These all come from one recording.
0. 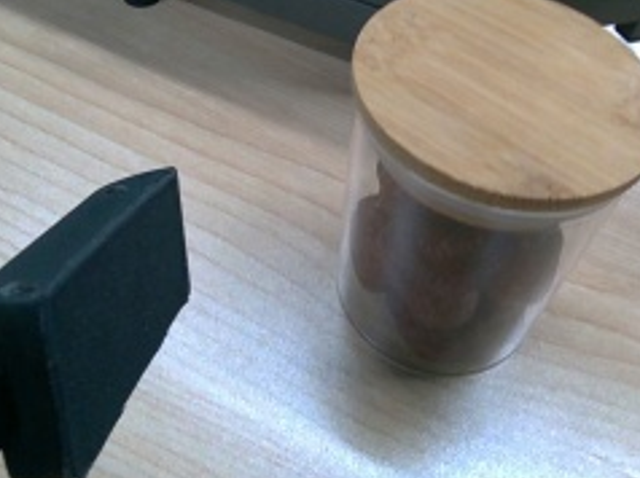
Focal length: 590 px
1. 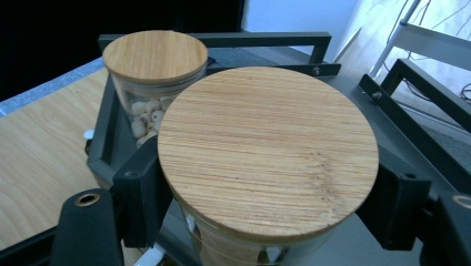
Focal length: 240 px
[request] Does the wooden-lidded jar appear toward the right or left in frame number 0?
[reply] right
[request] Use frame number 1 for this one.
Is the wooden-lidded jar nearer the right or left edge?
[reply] left
